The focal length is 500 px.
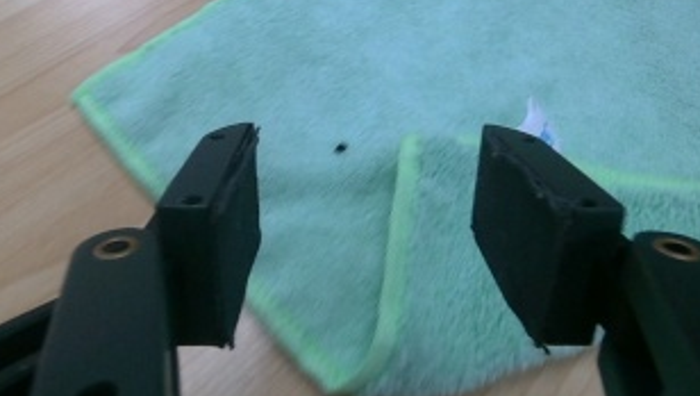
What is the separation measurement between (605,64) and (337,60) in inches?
4.44

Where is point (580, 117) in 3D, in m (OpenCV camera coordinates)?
(0.091, -0.032, 0.194)

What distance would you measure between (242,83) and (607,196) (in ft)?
0.478

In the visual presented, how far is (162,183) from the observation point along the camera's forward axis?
17.1 cm

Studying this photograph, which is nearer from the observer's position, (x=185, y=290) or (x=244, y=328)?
(x=185, y=290)

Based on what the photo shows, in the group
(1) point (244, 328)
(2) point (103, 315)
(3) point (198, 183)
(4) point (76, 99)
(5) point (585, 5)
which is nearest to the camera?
(2) point (103, 315)

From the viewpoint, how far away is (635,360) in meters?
0.073

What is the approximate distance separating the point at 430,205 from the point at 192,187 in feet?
0.351

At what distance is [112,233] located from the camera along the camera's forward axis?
0.251 ft

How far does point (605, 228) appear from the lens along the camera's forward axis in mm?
76

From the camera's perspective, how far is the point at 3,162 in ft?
0.556

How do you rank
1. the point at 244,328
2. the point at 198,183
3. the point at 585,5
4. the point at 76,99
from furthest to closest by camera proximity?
the point at 585,5, the point at 76,99, the point at 244,328, the point at 198,183

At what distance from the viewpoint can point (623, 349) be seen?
2.92 inches

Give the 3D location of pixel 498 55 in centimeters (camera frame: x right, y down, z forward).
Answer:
(6.2, -5.9, 20.5)

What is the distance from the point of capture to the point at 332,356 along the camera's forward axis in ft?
0.495

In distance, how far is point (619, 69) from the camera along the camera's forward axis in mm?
206

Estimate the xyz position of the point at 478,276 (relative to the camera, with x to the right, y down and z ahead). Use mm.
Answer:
(42, 26, 164)

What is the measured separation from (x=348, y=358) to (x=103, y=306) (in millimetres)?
100

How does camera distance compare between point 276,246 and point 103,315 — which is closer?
point 103,315

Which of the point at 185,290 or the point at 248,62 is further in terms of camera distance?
the point at 248,62

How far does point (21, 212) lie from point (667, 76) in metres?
0.254

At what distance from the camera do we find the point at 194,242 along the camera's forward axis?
0.254 feet

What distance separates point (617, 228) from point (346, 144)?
116 mm
